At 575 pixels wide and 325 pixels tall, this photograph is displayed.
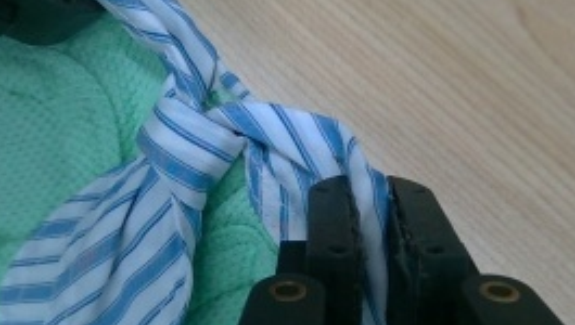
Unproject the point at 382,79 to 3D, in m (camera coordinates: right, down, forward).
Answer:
(0.028, -0.025, 0.139)

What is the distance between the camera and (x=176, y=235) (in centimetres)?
9.8

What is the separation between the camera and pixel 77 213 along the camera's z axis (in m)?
0.106

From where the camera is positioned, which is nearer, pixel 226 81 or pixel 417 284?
pixel 417 284

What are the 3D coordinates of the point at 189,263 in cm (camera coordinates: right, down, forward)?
(-2.0, 2.1, 9.6)

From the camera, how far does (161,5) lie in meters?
0.100

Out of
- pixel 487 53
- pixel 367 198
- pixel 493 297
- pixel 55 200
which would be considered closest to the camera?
pixel 493 297

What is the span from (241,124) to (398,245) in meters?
0.039

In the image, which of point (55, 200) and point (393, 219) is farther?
point (55, 200)

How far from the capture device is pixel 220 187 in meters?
0.103

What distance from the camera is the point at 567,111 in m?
0.129

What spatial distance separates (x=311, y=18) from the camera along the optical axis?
14.7 cm

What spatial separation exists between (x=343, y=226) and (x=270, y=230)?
2.2 centimetres

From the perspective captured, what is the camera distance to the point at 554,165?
125 mm

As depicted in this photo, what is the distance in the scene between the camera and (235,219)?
102 millimetres

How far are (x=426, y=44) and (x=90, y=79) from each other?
0.093 metres
